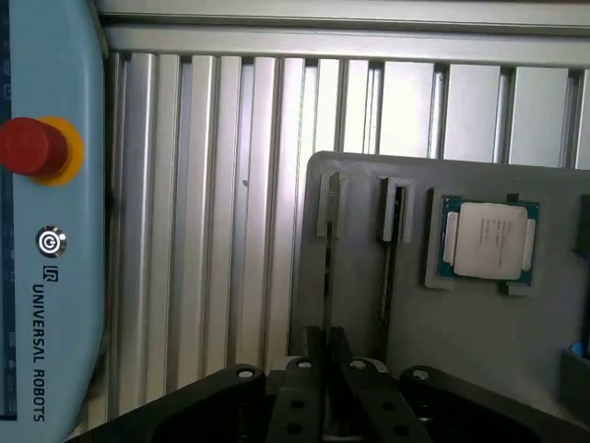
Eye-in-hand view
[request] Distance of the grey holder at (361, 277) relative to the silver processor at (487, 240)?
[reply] 2.9in
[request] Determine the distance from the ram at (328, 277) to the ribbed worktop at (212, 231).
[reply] 3.1in
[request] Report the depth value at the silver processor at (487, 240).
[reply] 8.1in
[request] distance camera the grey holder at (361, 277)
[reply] 8.8in
